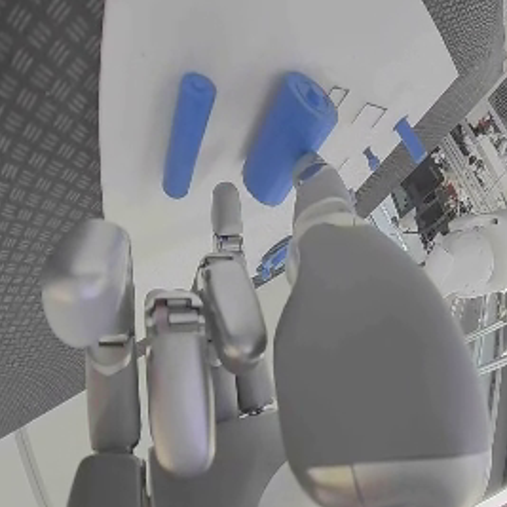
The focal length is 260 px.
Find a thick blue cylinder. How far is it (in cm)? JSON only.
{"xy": [194, 92], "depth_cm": 8.4}
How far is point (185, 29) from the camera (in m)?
0.072
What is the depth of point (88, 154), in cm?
8.9
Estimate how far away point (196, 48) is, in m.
0.081
